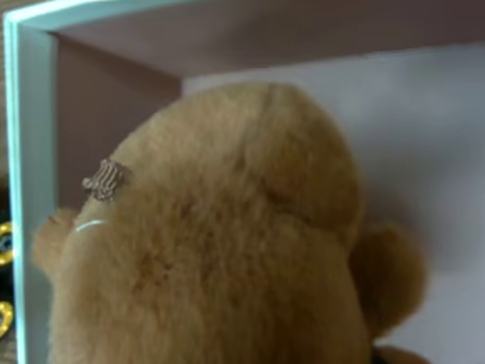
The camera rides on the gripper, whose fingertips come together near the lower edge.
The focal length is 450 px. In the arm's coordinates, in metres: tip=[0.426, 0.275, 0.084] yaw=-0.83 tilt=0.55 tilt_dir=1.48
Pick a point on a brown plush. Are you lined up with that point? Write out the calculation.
Brown plush: at (231, 288)
Where the gripper would land: (307, 266)
Error right in the picture ≈ 0.012 m (measured in the arm's xy plane; from this camera angle, the point appears left of the landing spot)
Error up in the picture ≈ 0.020 m (measured in the arm's xy plane; from this camera angle, the point appears below the landing spot)
Picture right, in the arm's axes = (cos(yaw), sin(yaw)) = (cos(-0.83), sin(-0.83)) = (0.675, -0.738)
Picture up, in the arm's axes = (-sin(yaw), cos(yaw)) = (0.738, 0.675)
Move = error right · picture right + error up · picture up = 0.012 · (0.675, -0.738) + 0.020 · (0.738, 0.675) = (0.023, 0.005) m
Target = tip + move = (0.426, 0.275) + (0.023, 0.005) = (0.449, 0.280) m
Distance to move = √(0.023² + 0.005²) = 0.024 m
Lined up (within 0.02 m)? 0.024 ≥ 0.02, so no
